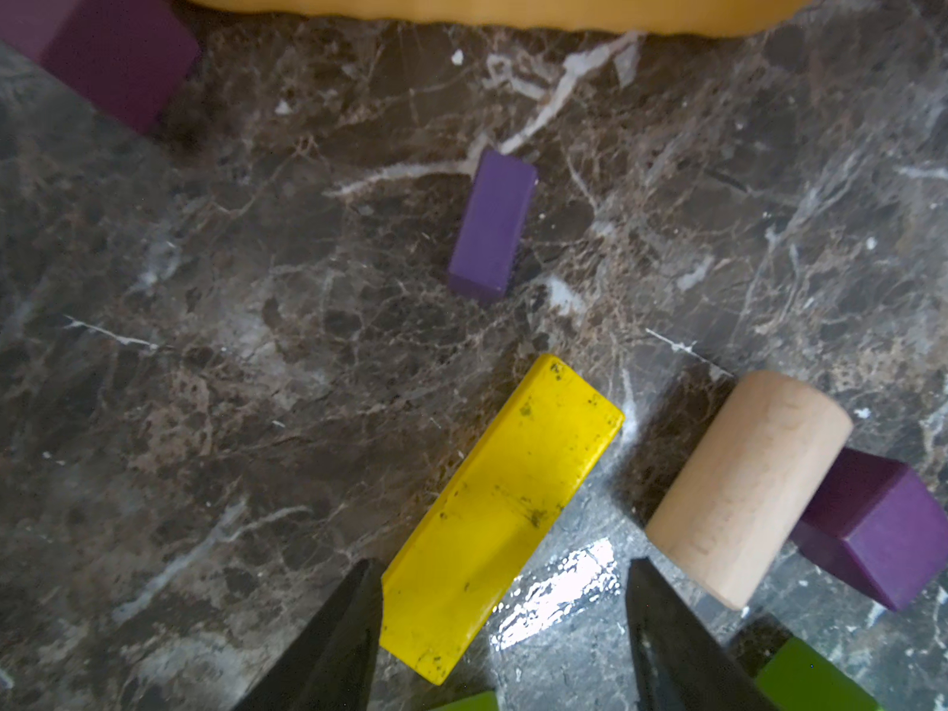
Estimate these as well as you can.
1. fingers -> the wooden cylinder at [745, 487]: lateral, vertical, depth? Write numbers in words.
Right by seven centimetres / up by one centimetre / forward by two centimetres.
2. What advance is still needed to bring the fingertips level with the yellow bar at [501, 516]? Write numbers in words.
Two centimetres.
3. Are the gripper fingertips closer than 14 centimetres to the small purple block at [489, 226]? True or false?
True.
